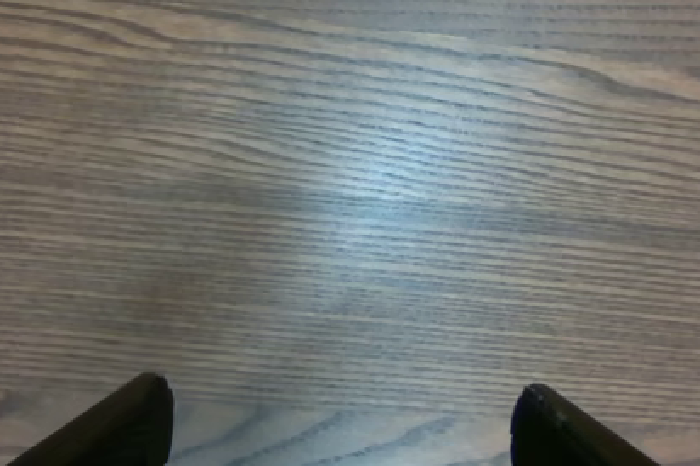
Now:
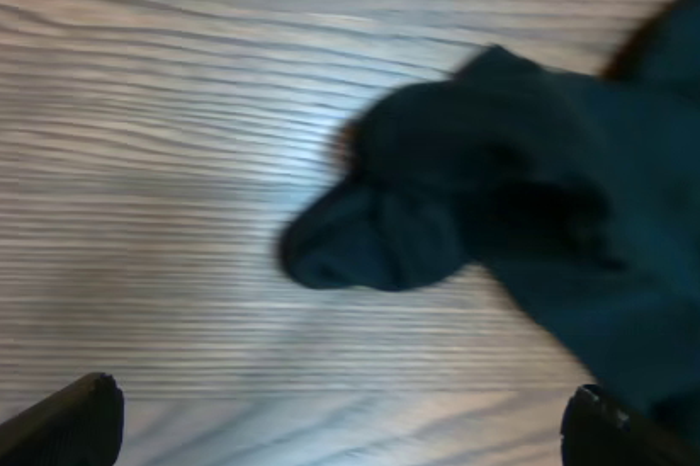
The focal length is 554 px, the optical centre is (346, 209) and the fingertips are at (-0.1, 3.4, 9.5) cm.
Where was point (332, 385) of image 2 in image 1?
[410, 402]
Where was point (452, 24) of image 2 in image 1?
[548, 45]
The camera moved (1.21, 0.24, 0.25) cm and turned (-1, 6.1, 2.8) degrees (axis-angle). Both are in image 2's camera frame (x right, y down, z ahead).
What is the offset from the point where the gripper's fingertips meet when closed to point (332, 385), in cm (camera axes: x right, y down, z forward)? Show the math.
Same point in image 1: (410, 402)
Lens distortion: small
With the camera's turn undone = (410, 402) rotated by (1, -6.1, -2.8) degrees = (360, 388)
Parallax in x = 360 − 332 = 28 px
Pixels from centre = 360 − 346 = 14 px
Depth = (focal length × move right − pixels from centre × move ahead) / parallax = (554 × 1.21 − 14 × 0.25) / 28 = (670.34 − 3.5) / 28 = 666.84 / 28 = 23.8 cm
Right of the camera = (x − centre x) × depth / focal length = (332 − 346) × 23.8 / 554 = -0.6 cm
Down from the camera = (y − centre y) × depth / focal length = (385 − 209) × 23.8 / 554 = 7.6 cm
From the fingertips = (right, down, depth) − fingertips = (-0.6, 7.6, 23.8) − (-0.1, 3.4, 9.5) = (-0.5, 4.2, 14.3) cm
If I closed now, would that point be between the fingertips? no
